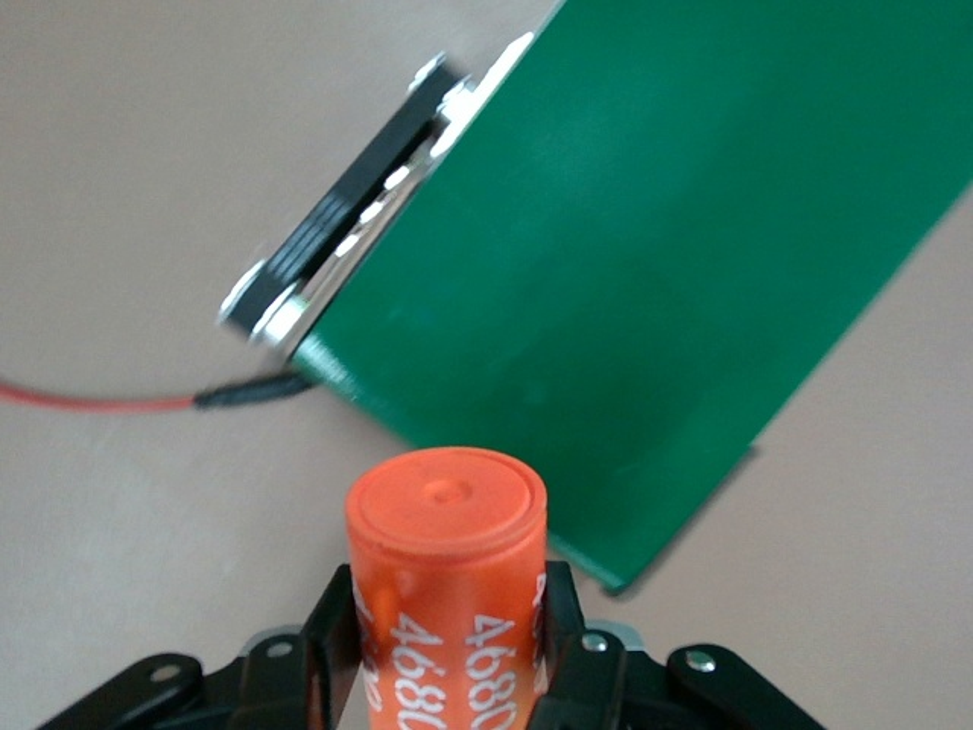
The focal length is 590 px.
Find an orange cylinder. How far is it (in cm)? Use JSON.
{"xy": [444, 584], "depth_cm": 11.6}
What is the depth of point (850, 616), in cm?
30.9
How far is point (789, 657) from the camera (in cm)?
31.1
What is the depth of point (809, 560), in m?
0.302
